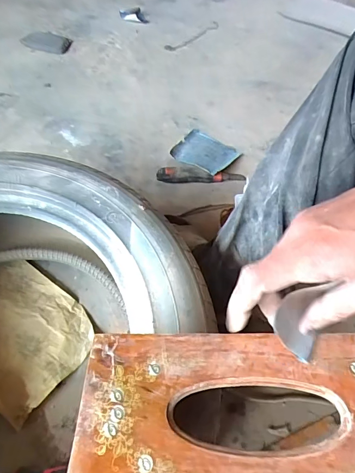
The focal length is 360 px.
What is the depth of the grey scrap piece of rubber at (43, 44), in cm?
103.2
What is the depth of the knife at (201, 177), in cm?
79.1
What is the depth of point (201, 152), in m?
0.834
